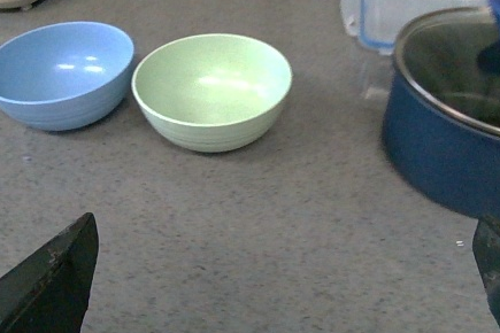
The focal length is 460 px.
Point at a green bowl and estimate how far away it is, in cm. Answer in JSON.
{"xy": [209, 90], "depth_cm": 43.5}
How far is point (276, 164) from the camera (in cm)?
37.3
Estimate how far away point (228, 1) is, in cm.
60.3
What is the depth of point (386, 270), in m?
0.297
